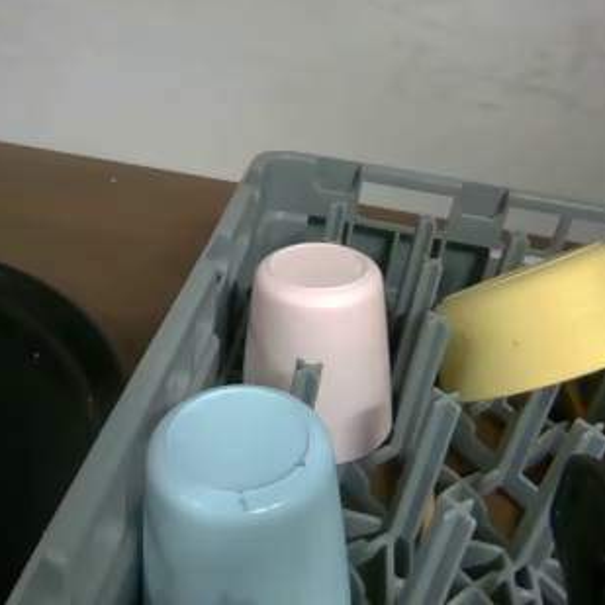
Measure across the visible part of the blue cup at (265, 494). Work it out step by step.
Real size ≈ 5.8 cm
Endpoints: (143, 494), (339, 494)
Apparent size = 339 - 143 = 196 px
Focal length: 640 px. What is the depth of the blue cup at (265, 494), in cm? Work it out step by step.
Depth = focal length * real size / apparent size = 640 * 5.8 / 196 = 18.9 cm
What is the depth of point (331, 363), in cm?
27.7
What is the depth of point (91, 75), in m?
0.626
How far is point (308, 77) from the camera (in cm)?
58.4
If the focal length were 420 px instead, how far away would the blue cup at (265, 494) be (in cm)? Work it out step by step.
Depth = focal length * real size / apparent size = 420 * 5.8 / 196 = 12.4 cm
